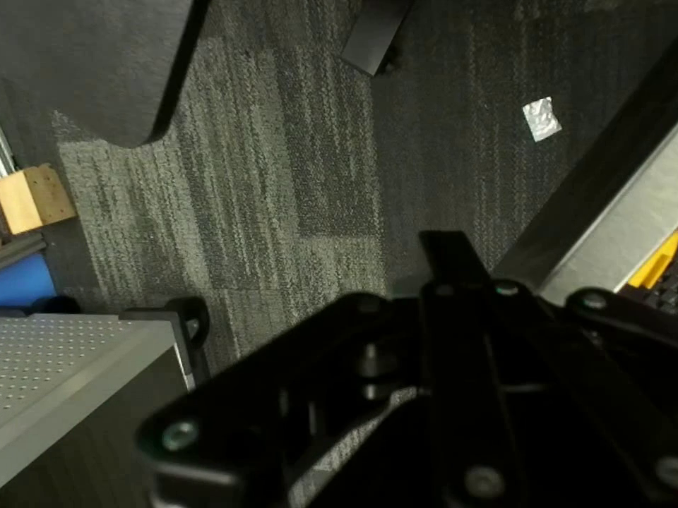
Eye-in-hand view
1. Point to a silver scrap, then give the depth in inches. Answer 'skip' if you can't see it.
(542, 119), 32.7 inches
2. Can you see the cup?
no
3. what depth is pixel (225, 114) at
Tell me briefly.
The camera is 39.8 inches from pixel (225, 114).
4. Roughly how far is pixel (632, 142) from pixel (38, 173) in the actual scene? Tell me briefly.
About 50.4 inches, straight-line.
